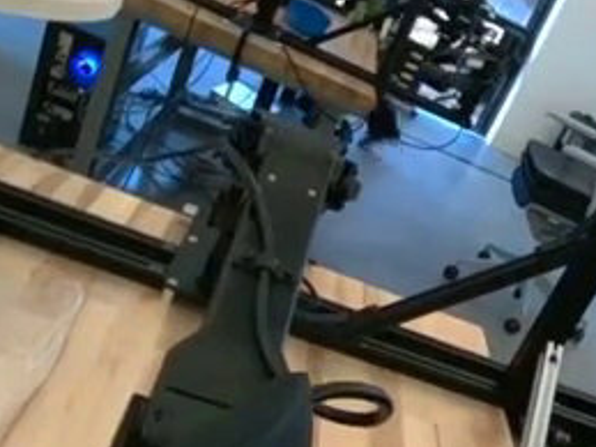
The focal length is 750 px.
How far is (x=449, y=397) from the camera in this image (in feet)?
2.818

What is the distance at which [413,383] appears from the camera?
0.858m

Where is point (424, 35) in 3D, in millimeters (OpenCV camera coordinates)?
(480, -696, 2786)

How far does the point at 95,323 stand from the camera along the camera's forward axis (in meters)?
0.749

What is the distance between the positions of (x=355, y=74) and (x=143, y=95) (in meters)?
0.965

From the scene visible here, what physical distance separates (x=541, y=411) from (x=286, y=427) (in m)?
0.807

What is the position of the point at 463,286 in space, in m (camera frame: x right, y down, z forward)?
(0.190, 0.072, 0.828)

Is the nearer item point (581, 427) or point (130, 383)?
point (130, 383)

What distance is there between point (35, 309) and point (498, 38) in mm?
2361

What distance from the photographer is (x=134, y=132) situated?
2874mm

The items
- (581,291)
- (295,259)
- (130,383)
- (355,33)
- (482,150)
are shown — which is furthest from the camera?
(482,150)

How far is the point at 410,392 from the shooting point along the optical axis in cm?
83.6

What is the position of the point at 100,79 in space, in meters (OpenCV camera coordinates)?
(-0.560, -0.413, 2.303)

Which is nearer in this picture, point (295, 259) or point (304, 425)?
point (304, 425)

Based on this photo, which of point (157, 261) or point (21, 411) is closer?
point (21, 411)

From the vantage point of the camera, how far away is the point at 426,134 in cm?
498.7

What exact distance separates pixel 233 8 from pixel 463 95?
874mm

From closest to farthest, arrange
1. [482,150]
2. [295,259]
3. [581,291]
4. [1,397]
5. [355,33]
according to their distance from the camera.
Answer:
[295,259]
[1,397]
[581,291]
[355,33]
[482,150]

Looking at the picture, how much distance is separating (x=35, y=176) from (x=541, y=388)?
2.134ft

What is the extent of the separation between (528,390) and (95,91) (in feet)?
5.872

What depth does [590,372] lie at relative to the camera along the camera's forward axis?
307.9cm

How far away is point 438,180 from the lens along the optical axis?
4343 mm

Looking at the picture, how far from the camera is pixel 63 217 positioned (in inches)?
34.15
